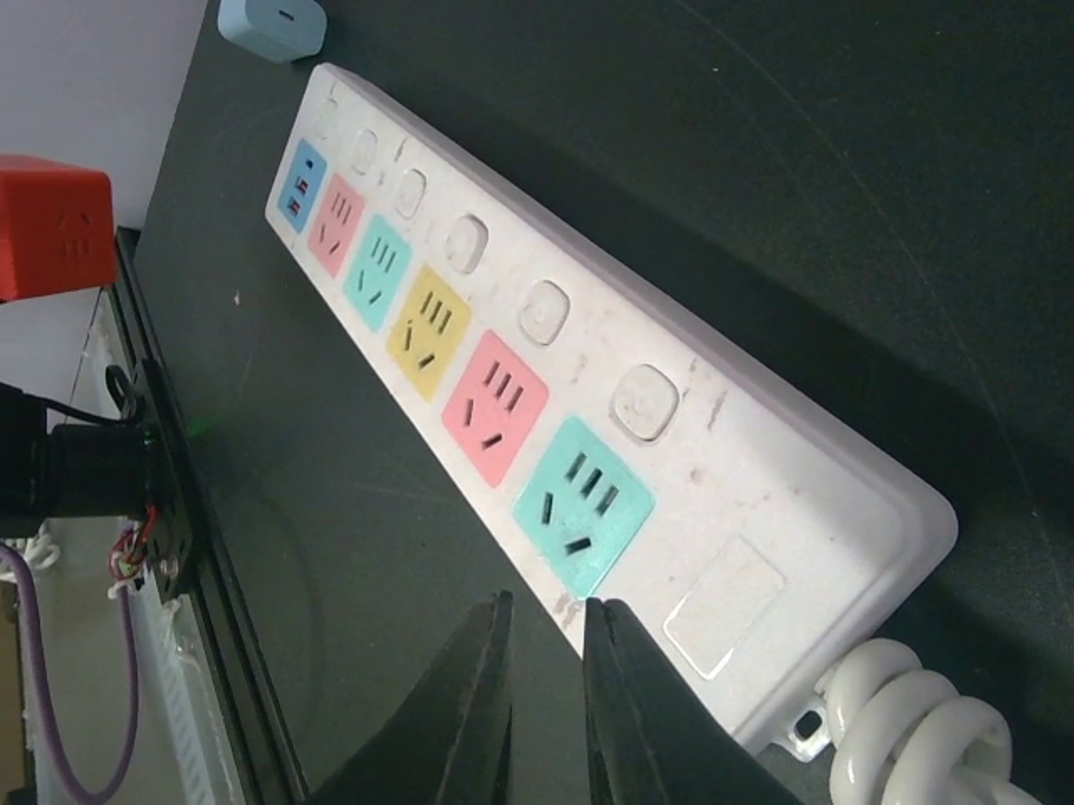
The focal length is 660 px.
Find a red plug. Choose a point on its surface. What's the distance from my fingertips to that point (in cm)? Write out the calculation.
Where the fingertips would meet: pixel (549, 633), depth ≈ 9.6 cm
Red plug: pixel (57, 230), depth ≈ 31.2 cm
Forward = object depth - fingertip depth = 31.2 - 9.6 = 21.6 cm
Right of the fingertips ≈ -23.0 cm
Down from the fingertips ≈ -11.7 cm
Total distance = √(forward² + right² + down²) = √(21.6² + (-23.0)² + (-11.7)²) = 33.7 cm
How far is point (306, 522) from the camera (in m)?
0.32
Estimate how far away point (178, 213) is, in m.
0.51
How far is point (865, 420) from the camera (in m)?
0.14
